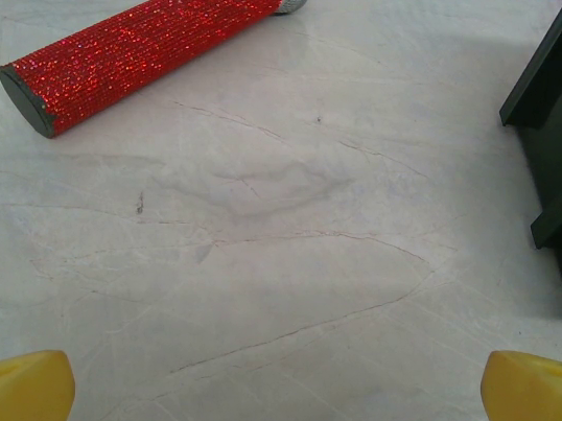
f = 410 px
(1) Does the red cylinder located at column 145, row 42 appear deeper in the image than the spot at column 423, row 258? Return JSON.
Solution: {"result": true}
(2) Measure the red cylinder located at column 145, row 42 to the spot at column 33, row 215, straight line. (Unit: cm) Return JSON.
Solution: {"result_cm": 11.2}
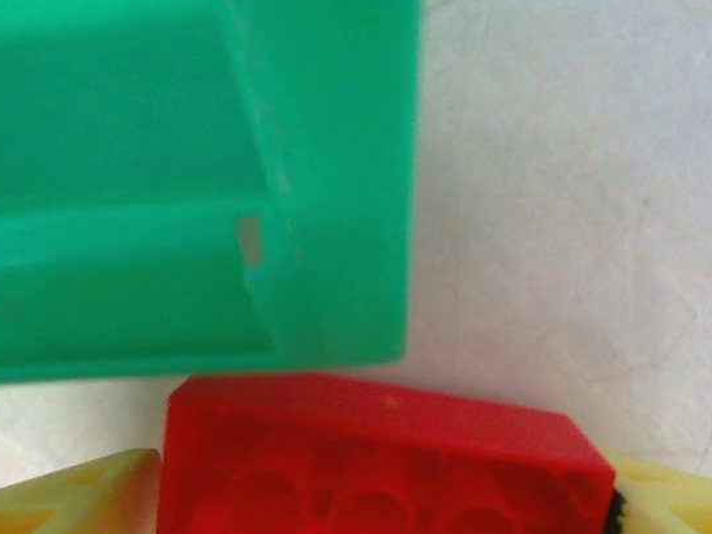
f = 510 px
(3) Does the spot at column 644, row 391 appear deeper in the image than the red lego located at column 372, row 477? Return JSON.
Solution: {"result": true}
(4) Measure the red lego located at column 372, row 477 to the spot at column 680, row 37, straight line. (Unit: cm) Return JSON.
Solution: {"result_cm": 8.4}
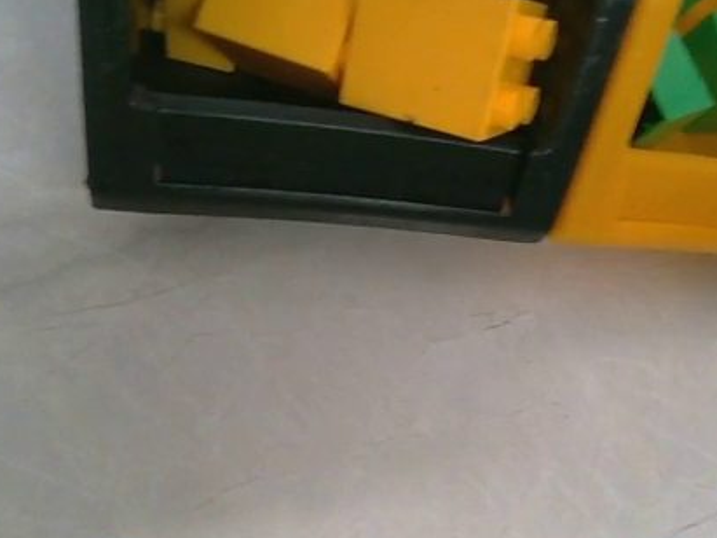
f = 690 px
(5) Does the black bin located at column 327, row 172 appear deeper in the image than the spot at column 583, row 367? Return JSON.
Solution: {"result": false}
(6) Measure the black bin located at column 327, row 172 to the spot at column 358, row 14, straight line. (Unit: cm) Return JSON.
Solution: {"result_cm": 3.8}
